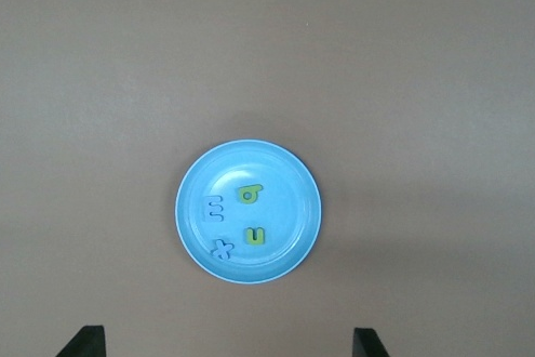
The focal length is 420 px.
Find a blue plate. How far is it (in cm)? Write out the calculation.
Pixel: (248, 205)
Edge pixels: (175, 211), (320, 211)
Span in pixels = 320 - 175 = 145 px
True span ≈ 19.9 cm
Depth = focal length · true span / span in pixels = 420 · 19.9 / 145 = 57.6 cm
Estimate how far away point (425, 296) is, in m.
0.62
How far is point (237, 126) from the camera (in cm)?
58.8
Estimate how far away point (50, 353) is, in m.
0.62
